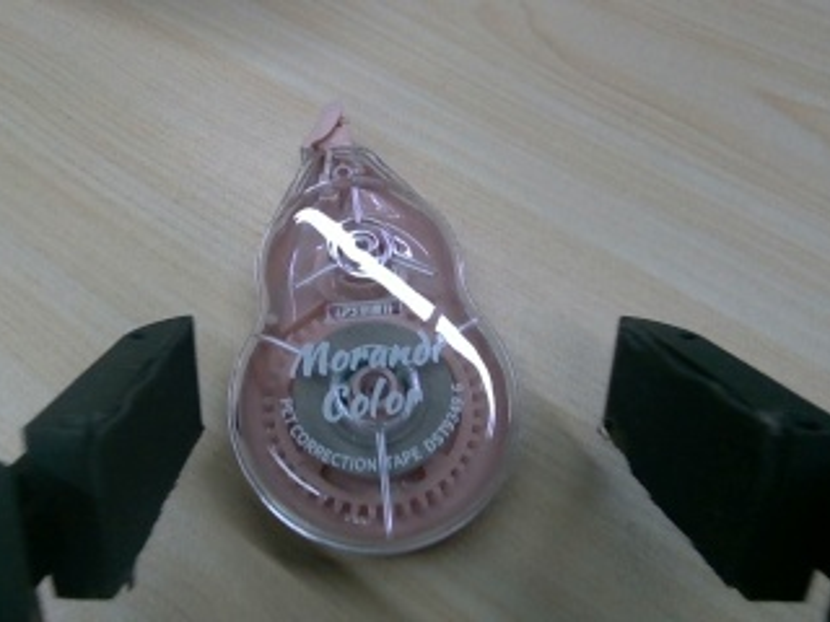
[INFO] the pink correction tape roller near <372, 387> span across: 1.9 in
